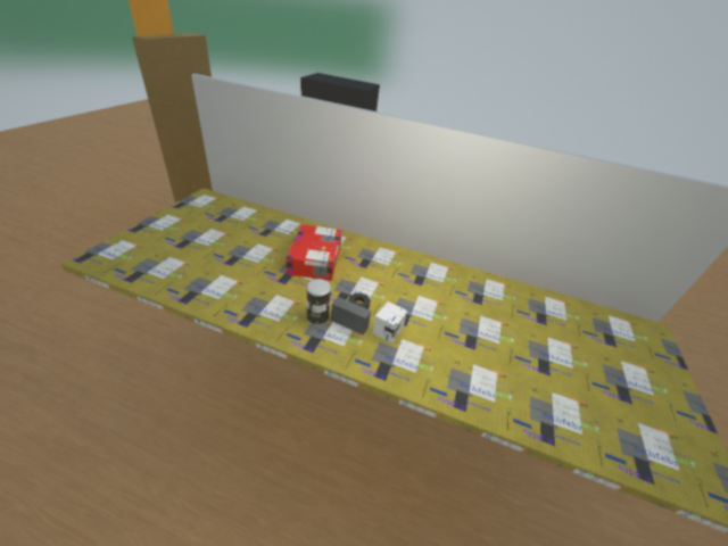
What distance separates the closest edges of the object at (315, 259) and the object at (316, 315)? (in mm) 136 mm
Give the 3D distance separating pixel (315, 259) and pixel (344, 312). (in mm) 236 mm
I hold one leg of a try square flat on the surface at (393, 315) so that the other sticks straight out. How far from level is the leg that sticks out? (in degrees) 89°
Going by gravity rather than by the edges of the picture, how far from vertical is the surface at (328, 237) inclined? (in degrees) 90°
